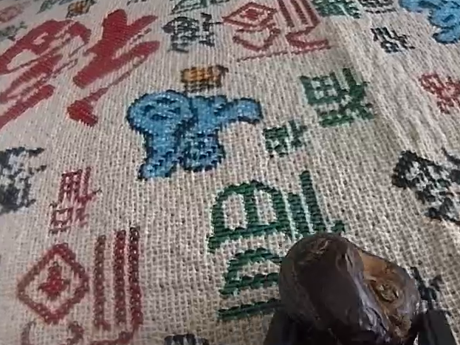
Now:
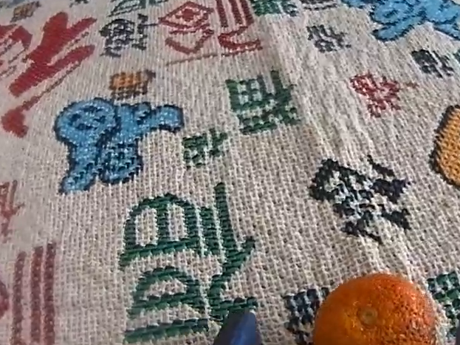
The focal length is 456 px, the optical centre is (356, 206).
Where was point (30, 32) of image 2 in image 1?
[88, 28]
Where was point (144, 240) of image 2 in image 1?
[233, 224]
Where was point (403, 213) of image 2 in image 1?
out of view
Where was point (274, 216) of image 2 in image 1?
[361, 201]
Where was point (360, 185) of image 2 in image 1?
[438, 174]
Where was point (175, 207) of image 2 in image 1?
[262, 193]
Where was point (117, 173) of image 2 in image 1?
[199, 161]
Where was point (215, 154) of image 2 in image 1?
[297, 144]
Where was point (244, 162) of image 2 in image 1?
[326, 153]
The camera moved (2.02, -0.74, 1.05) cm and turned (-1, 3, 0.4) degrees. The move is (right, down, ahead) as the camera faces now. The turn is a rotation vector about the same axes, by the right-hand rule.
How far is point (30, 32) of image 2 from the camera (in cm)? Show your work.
Match in image 1: (88, 28)
Lens distortion: too large to triangulate
Estimated depth ~ 21.4 cm
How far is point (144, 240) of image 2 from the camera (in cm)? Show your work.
Match in image 1: (233, 224)
Lens distortion: too large to triangulate
Estimated depth ~ 13.8 cm
